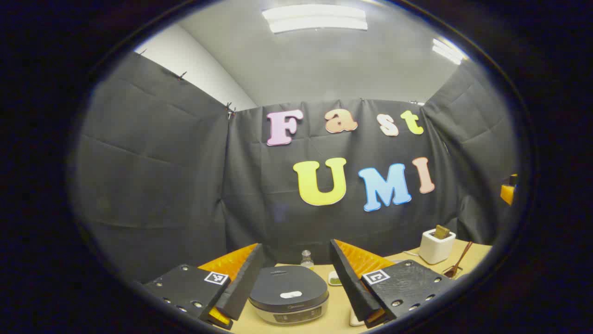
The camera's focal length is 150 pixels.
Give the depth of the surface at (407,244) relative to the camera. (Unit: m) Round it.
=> Approx. 0.67 m
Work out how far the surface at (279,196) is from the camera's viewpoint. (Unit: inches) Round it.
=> Approx. 36 in
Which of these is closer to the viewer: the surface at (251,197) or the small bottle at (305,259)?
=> The small bottle at (305,259)
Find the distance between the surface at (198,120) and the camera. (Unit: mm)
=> Approx. 847 mm
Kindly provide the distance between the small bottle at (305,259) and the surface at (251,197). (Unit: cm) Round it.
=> Approx. 56 cm
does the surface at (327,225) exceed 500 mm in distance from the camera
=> Yes
